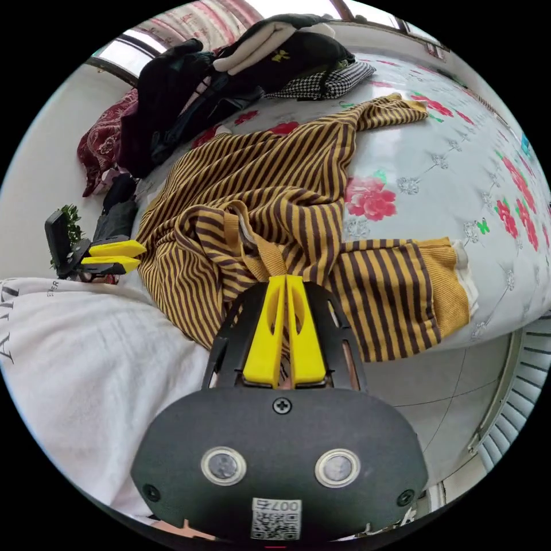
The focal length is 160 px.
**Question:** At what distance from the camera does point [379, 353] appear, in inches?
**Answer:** Looks like 4.9 in.

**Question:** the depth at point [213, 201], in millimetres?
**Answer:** The depth is 213 mm.

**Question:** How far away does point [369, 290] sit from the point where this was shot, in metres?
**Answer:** Its depth is about 0.129 m.

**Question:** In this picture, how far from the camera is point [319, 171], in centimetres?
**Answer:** About 16.2 cm from the camera.

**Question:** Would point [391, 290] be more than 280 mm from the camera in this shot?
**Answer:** no

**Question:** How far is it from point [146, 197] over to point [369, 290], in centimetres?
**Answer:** About 64.6 cm.

